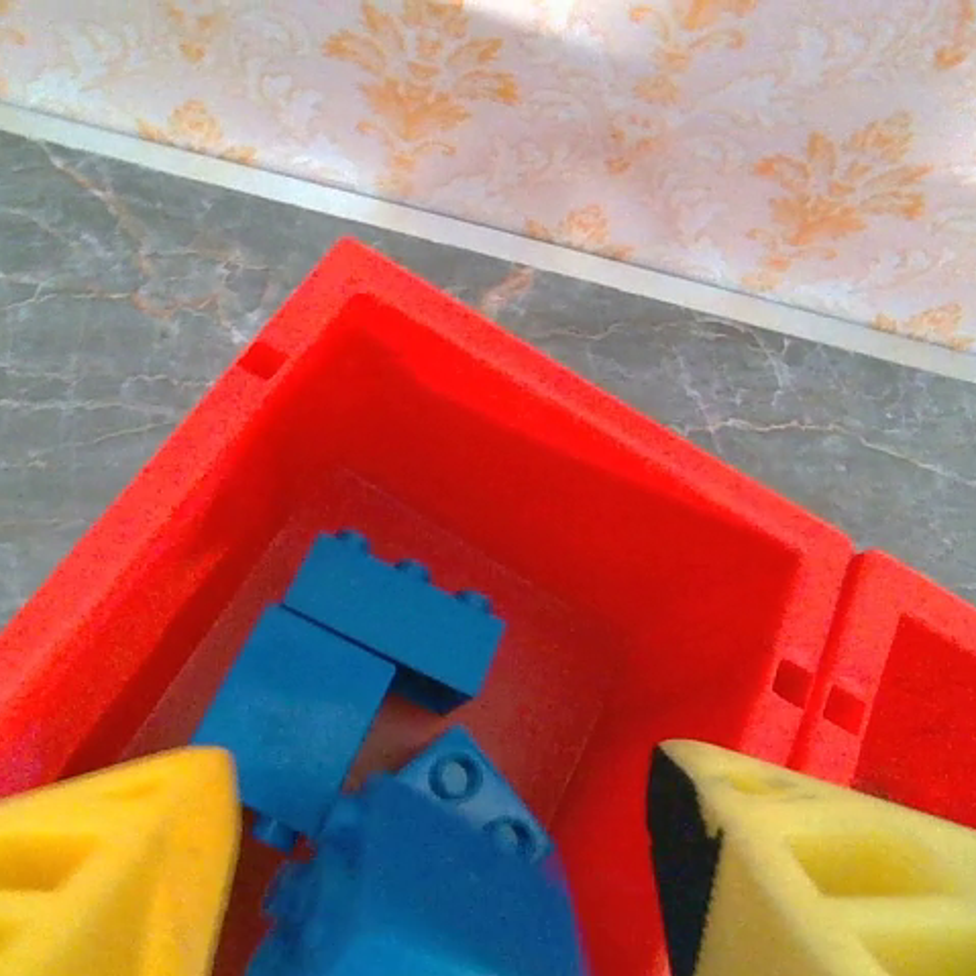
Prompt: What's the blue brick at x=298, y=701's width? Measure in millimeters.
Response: Roughly 30 millimeters.

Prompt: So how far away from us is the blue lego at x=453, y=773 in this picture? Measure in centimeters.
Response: 16.3 centimeters.

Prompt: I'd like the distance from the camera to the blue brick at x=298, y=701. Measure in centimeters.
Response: The depth is 16.7 centimeters.

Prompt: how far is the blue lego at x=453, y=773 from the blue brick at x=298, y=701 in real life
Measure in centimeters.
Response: Close to 3.5 centimeters.

